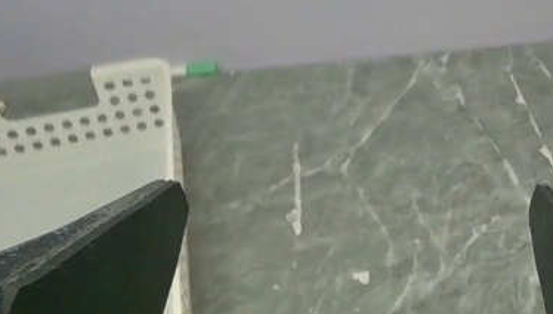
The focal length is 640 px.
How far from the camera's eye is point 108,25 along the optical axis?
2.149 feet

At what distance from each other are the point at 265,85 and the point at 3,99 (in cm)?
23.1

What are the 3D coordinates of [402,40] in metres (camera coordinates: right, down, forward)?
(0.134, -0.123, 0.659)

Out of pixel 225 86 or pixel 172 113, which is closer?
pixel 172 113

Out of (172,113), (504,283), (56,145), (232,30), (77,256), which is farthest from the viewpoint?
(232,30)

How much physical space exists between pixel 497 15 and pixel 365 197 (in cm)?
26.3

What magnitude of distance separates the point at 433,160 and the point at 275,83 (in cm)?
19.0

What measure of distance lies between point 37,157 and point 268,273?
24.2 centimetres

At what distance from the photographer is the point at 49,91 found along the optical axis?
564 millimetres

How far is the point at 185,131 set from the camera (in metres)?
0.62

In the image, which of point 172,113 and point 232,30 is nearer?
point 172,113

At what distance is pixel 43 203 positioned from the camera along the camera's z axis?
567 millimetres

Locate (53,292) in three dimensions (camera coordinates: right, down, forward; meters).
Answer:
(-0.031, 0.019, 0.099)

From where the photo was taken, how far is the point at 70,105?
574 millimetres

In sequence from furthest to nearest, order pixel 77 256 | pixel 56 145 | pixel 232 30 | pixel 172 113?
pixel 232 30 > pixel 56 145 > pixel 172 113 > pixel 77 256

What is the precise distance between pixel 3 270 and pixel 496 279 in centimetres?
41.6

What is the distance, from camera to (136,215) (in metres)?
0.13

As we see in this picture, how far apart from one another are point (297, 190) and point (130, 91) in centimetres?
16.6

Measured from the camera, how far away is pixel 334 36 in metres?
0.66

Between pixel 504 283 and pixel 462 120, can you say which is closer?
pixel 504 283

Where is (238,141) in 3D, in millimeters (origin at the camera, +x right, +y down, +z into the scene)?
(-32, -15, 600)

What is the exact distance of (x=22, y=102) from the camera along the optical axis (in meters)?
0.57

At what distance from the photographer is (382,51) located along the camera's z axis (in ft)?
2.19
